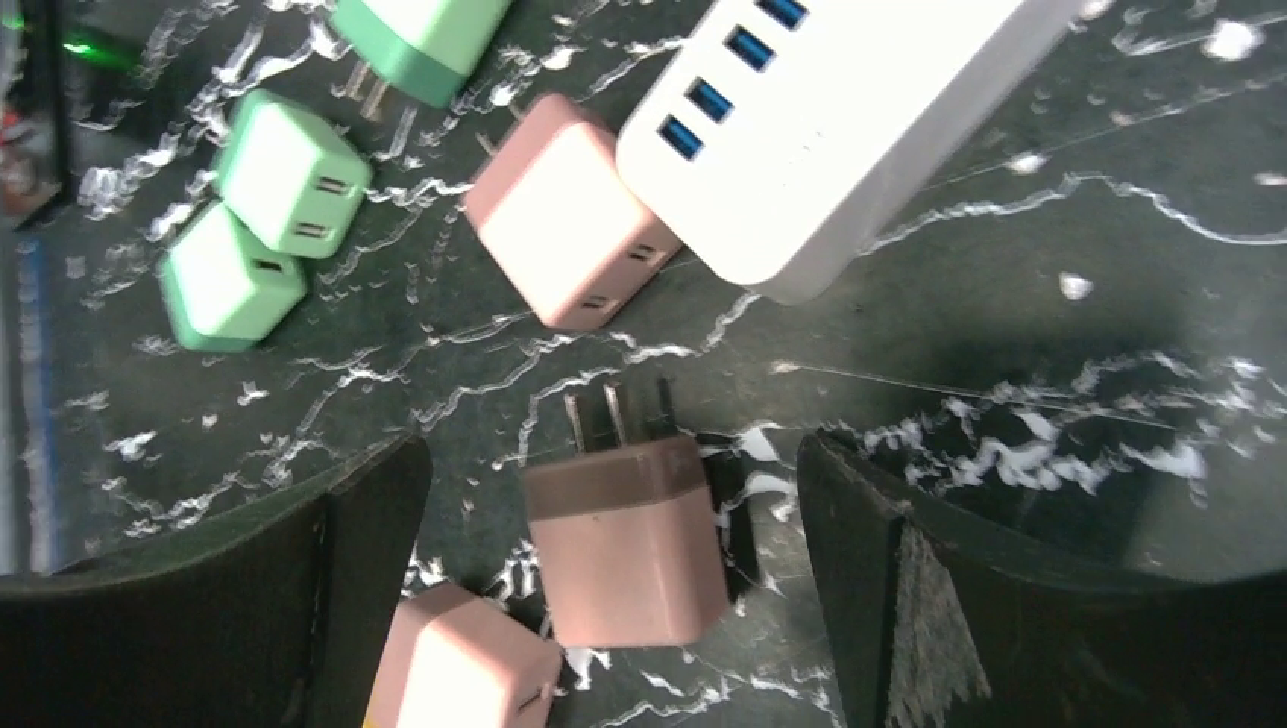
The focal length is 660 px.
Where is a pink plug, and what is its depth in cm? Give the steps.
Pixel: (578, 243)
Endpoints: (498, 148), (639, 289)
Apparent size = √((639 - 498)² + (289 - 148)²) = 199 px
Actual size ≈ 5.0 cm
Distance = focal length × actual size / apparent size = 660 × 5.0 / 199 = 16.6 cm
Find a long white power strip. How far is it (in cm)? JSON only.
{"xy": [815, 102], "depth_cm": 12.3}
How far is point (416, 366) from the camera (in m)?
0.220
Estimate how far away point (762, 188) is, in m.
0.128
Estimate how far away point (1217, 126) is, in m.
0.118
